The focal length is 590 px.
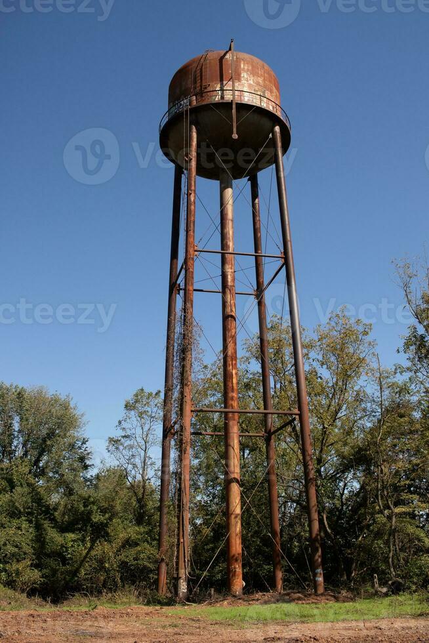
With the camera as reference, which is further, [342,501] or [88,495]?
[88,495]

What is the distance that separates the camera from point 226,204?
16.4 meters

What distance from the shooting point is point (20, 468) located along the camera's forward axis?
26734mm

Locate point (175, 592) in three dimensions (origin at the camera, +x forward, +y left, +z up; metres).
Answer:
(12.75, 0.84, -5.81)

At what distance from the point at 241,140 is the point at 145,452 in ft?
60.7

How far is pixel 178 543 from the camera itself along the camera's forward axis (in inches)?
505

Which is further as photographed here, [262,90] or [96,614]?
[262,90]

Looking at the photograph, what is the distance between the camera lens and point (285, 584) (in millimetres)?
20359

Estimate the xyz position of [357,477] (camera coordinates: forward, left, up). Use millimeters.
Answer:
(20656, -4990, -5447)

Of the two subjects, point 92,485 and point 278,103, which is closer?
point 278,103

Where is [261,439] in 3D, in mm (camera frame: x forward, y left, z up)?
(22266, -1760, -4419)

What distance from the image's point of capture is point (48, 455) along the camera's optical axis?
30750mm

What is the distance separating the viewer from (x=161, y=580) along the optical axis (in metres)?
14.8

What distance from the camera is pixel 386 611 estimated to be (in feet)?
34.8

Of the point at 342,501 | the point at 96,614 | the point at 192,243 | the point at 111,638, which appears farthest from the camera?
the point at 342,501

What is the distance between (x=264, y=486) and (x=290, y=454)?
73.1 inches

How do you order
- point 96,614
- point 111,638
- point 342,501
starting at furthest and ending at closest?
1. point 342,501
2. point 96,614
3. point 111,638

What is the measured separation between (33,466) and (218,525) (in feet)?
38.3

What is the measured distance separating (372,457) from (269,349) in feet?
18.2

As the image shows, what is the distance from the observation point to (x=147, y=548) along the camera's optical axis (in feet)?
81.7

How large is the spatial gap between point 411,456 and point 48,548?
14.8 meters

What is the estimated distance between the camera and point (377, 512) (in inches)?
757

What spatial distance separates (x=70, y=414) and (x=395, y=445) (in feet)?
63.6
